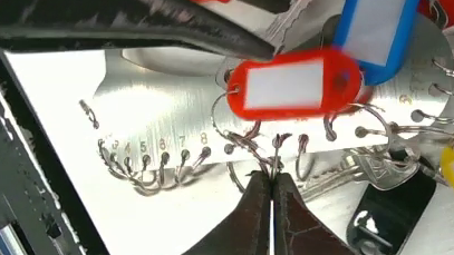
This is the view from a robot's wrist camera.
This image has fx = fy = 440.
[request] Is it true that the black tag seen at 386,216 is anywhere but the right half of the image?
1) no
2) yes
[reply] 1
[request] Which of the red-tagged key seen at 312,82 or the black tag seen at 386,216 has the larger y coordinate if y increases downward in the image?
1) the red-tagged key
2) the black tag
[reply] 2
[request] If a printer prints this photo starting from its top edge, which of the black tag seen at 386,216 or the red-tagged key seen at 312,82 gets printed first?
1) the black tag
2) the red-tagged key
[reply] 2
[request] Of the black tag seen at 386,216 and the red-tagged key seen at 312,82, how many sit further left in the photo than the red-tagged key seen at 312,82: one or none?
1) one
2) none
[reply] 2
